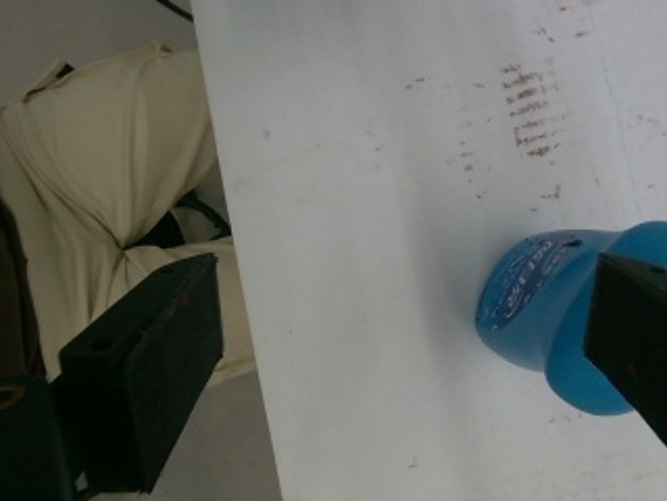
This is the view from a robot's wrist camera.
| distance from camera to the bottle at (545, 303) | 8.1 inches |
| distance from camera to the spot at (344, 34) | 13.6 inches |
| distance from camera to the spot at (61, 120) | 18.7 inches |
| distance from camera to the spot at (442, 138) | 13.2 inches |
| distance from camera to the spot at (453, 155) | 13.2 inches |
